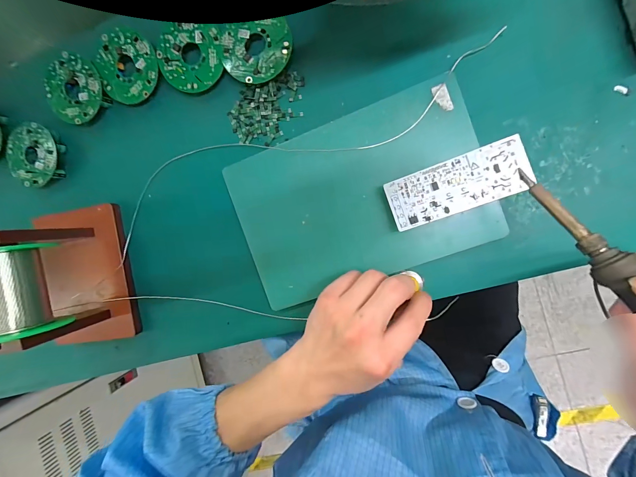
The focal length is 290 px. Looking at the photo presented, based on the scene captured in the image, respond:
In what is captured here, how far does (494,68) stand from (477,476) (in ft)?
1.083

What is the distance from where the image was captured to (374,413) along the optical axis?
289mm

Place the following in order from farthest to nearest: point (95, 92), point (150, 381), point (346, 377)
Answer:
point (150, 381)
point (95, 92)
point (346, 377)

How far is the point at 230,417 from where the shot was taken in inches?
9.53

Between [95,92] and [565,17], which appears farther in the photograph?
[95,92]

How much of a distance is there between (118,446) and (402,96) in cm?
36.9

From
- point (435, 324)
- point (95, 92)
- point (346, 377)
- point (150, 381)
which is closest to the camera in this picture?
point (346, 377)

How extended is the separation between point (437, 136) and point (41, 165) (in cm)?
38.2

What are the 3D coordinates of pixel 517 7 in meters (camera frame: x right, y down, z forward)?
(0.162, -0.187, 0.236)

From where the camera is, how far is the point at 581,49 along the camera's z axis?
0.229 m

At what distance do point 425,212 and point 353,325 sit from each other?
4.28 inches

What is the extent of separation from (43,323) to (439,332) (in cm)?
44.1

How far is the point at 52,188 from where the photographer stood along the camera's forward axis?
1.067 feet

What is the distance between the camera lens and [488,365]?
0.396 m

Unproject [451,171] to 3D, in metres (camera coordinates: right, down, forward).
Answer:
(0.106, -0.053, 0.231)

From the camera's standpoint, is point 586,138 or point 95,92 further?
point 95,92

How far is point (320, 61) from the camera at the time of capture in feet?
0.857

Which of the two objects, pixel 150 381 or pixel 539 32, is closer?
pixel 539 32

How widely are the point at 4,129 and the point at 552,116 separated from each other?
0.535 m

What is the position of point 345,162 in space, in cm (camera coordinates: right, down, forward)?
(2.5, -6.7, 25.7)

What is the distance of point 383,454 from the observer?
0.250m

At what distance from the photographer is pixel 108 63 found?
279mm

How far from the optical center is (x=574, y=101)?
0.233 metres
